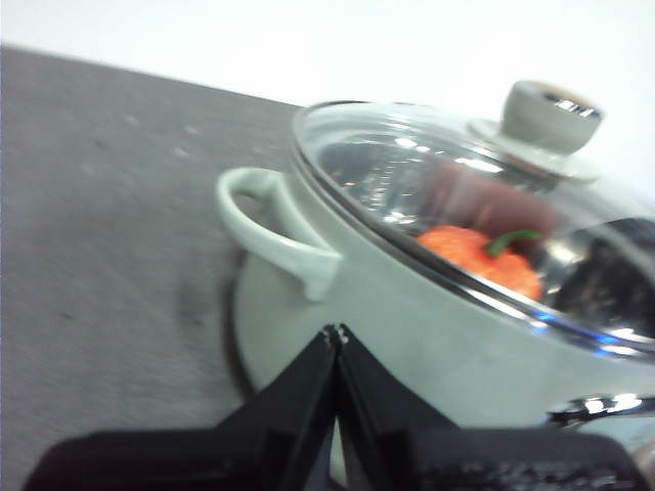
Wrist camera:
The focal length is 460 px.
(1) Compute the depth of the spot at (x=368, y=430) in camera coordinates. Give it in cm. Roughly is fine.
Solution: Roughly 8 cm
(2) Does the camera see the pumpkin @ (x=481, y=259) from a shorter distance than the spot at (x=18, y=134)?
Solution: Yep
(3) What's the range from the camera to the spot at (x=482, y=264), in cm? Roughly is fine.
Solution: Roughly 27 cm
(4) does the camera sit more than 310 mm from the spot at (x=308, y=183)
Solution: Nope
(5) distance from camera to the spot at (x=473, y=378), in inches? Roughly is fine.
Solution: Roughly 7 in
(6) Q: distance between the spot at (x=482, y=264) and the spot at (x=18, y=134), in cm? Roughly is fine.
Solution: Roughly 41 cm
